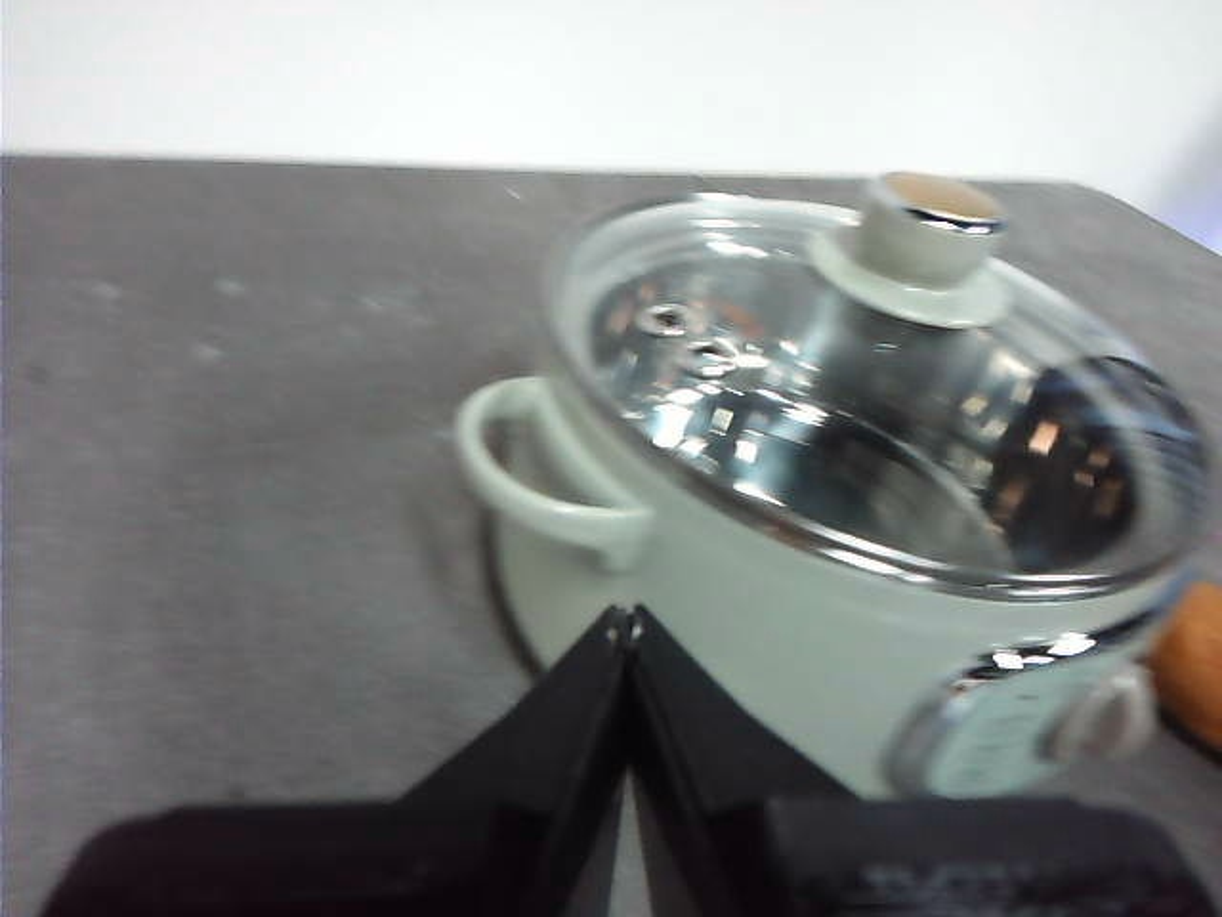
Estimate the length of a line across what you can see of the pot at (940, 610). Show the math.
Physical size: about 19.8 cm
Edge pixels: (547, 339), (1174, 596)
Size in pixels = sqrt((1174 - 547)^2 + (596 - 339)^2) = 678 px
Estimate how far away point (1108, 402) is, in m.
0.347
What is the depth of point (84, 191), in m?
0.591
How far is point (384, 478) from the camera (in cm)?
41.9
